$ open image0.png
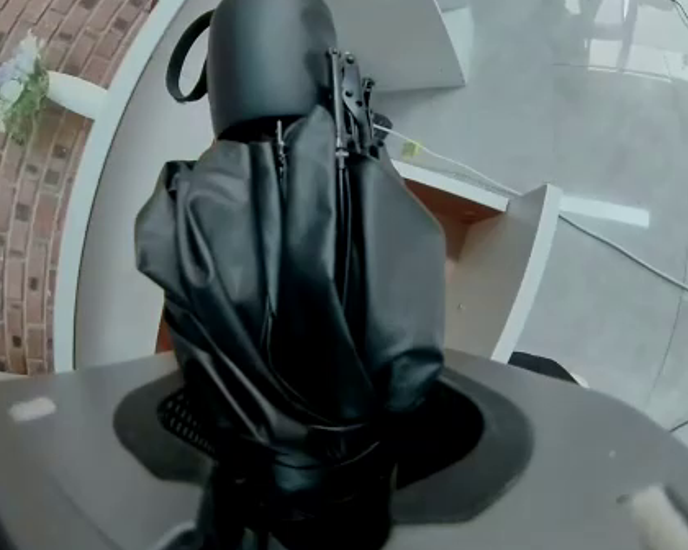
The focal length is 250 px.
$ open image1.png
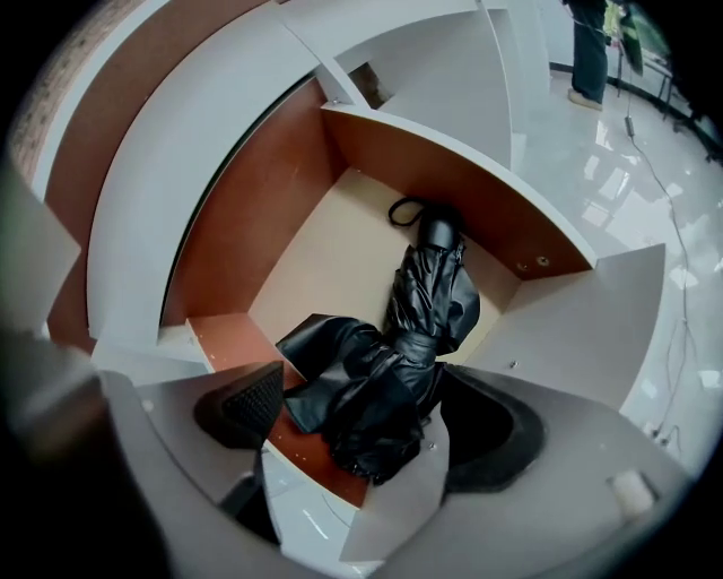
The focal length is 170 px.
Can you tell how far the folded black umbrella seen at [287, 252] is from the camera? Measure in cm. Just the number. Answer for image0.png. 6.6
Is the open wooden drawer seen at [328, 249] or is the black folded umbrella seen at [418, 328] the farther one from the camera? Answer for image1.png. open wooden drawer
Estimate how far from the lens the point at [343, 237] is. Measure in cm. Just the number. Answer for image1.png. 21.0
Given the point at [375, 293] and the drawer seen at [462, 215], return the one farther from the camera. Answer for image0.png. drawer seen at [462, 215]
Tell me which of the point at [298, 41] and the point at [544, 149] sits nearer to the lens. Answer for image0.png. point at [298, 41]
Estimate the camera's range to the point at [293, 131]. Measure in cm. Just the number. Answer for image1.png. 13.2
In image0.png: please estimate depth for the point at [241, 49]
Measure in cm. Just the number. 6.5
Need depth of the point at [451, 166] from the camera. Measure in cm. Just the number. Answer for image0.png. 70.3
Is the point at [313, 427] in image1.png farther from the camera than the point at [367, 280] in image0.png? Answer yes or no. yes
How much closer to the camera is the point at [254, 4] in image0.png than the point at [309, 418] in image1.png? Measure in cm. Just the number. 4.0
